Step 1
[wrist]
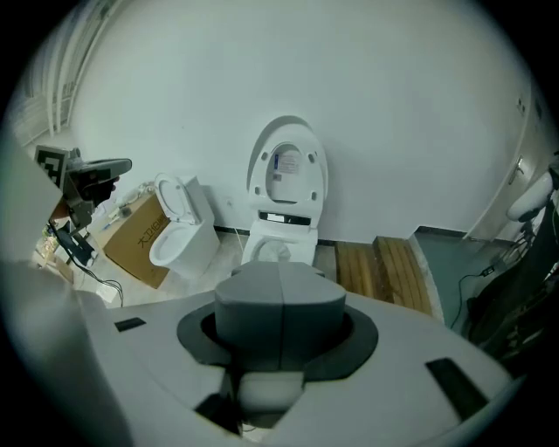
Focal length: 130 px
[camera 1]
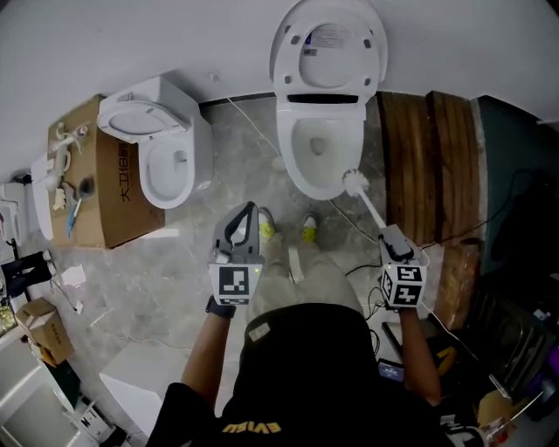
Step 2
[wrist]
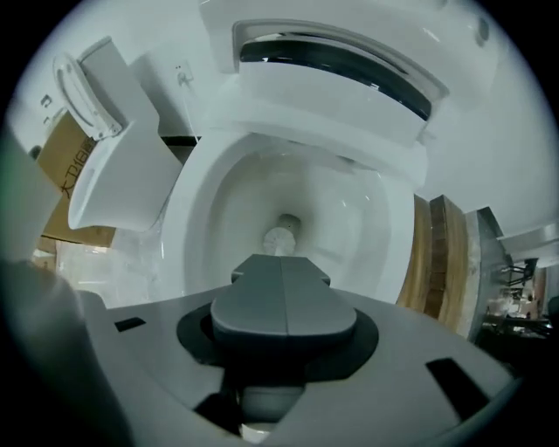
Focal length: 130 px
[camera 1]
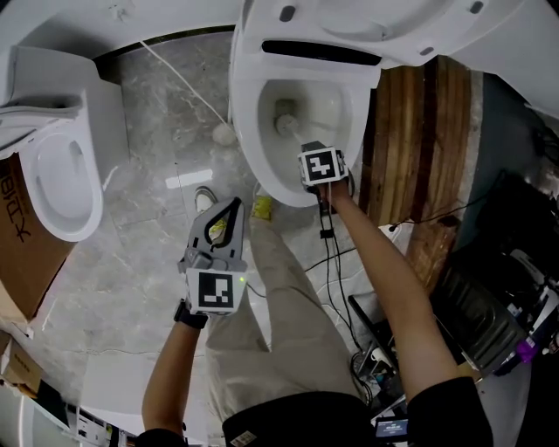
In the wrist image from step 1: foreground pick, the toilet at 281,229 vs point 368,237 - the toilet at 281,229
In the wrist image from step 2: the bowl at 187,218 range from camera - 16 centimetres
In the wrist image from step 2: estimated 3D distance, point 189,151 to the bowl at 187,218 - 80 centimetres
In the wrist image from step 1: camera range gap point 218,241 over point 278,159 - 58 centimetres
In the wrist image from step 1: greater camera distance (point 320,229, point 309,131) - point 320,229
